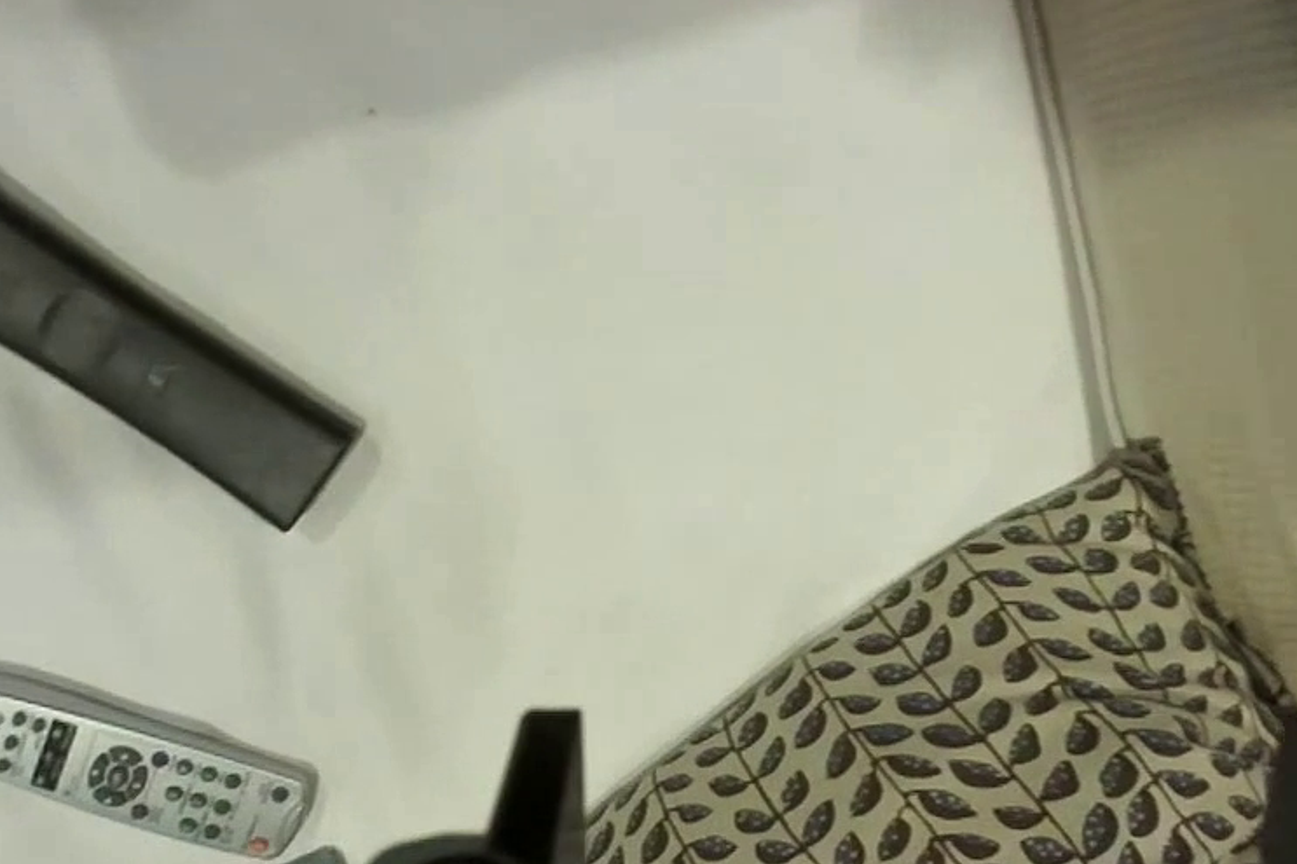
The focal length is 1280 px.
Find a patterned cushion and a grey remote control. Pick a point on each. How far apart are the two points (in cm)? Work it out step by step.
Patterned cushion: at (938, 835), depth ≈ 51.3 cm
Grey remote control: at (37, 730), depth ≈ 54.0 cm
Gap in the image plane ≈ 37.6 cm
Depth gap = 54.0 - 51.3 = 2.7 cm
Distance = √(gap in the image plane² + depth gap²) = √(37.6² + 2.7²) = 37.7 cm
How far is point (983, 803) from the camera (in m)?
0.513
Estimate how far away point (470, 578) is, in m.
0.562
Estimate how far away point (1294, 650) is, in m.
0.550
